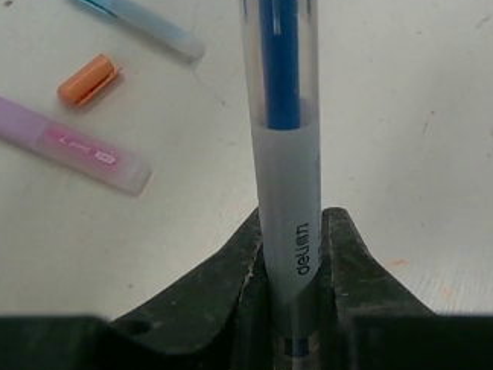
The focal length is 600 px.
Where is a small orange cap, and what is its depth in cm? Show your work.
Position in the image: (90, 79)
Edge pixels: (64, 101), (112, 63)
Apparent span = √((112 - 64)² + (101 - 63)²) = 61 px
Actual span ≈ 4.1 cm
Distance from the camera = focal length · actual span / apparent span = 600 · 4.1 / 61 = 40.3 cm
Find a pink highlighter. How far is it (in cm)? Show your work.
Position in the image: (3, 118)
Edge pixels: (55, 162), (69, 128)
Apparent span = √((69 - 55)² + (162 - 128)²) = 37 px
Actual span ≈ 2.4 cm
Distance from the camera = focal length · actual span / apparent span = 600 · 2.4 / 37 = 38.9 cm
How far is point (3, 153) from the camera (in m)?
0.40
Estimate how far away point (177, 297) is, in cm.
8.8
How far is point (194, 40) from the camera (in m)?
0.44
